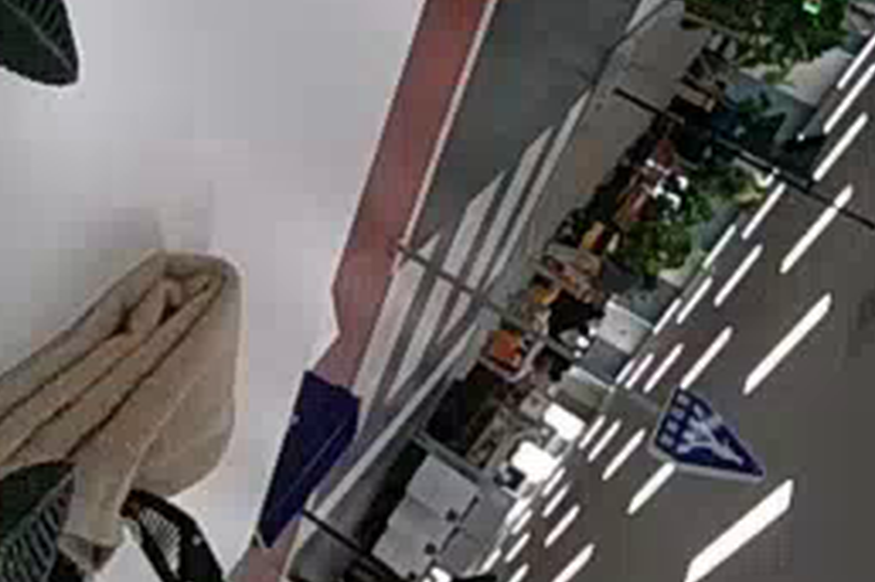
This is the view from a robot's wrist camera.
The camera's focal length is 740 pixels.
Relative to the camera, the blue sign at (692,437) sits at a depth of 3316 mm.
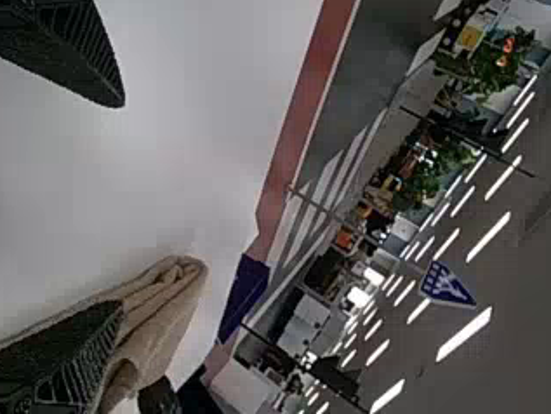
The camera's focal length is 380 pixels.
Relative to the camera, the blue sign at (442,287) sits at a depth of 3279 mm.
